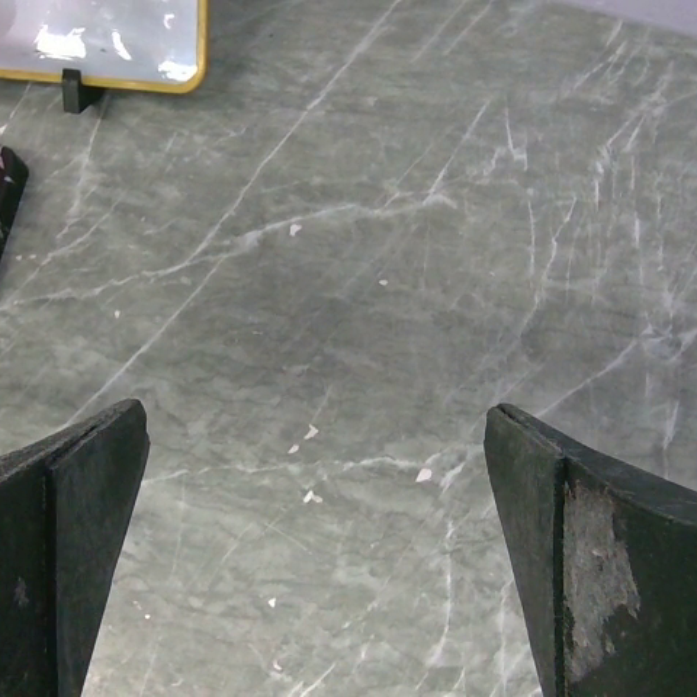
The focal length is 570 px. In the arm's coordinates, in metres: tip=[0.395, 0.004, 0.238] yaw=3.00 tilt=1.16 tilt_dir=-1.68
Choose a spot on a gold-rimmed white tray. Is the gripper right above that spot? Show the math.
Gold-rimmed white tray: pixel (134, 44)
Spot straight below the gripper: (359, 465)
Gap right in the picture ≈ -0.161 m
Gap up in the picture ≈ 0.300 m
Picture right, in the arm's axes = (cos(yaw), sin(yaw)) = (cos(3.00), sin(3.00)) = (-0.990, 0.141)
Picture up, in the arm's axes = (-sin(yaw), cos(yaw)) = (-0.141, -0.990)
Move = gap right × picture right + gap up × picture up = -0.161 × (-0.990, 0.141) + 0.300 × (-0.141, -0.990) = (0.117, -0.320) m
Goal = tip + move = (0.395, 0.004) + (0.117, -0.320) = (0.512, -0.316) m
Distance to move = √(0.117² + (-0.320)²) = 0.341 m
Lined up (within 0.02 m)? 0.341 ≥ 0.02, so no
